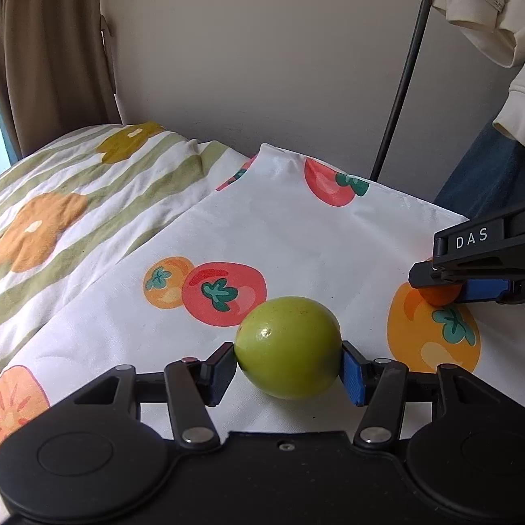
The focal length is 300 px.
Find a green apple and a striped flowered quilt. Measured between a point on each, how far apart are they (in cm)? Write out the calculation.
Green apple: pixel (288, 341), depth ≈ 12.6 cm
Striped flowered quilt: pixel (77, 204), depth ≈ 55.4 cm
Difference in the image plane ≈ 52.1 cm
Depth difference = 55.4 − 12.6 = 42.8 cm
Straight-line distance = √(difference in the image plane² + depth difference²) = √(52.1² + 42.8²) = 67.4 cm
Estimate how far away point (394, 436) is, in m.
0.061
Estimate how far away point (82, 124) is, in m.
0.946
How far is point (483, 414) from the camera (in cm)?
6.1
